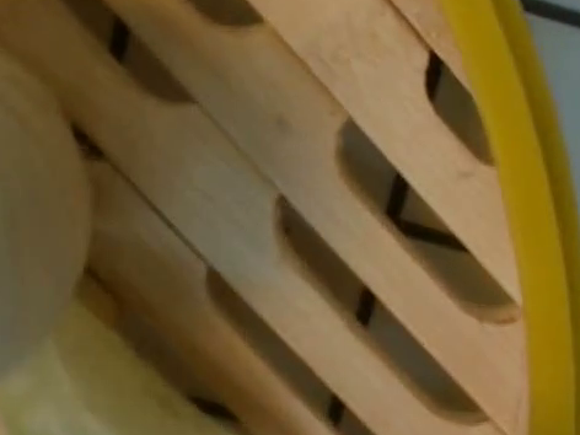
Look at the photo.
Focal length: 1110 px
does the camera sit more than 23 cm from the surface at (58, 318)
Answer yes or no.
No
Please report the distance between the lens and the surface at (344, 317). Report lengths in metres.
Approximately 0.163 m
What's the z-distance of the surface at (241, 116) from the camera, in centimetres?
Approximately 15.8 cm
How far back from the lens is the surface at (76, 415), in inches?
Approximately 5.9 in
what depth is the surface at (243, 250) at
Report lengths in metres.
Approximately 0.162 m
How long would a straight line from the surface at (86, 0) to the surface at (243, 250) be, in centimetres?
Approximately 4.1 cm
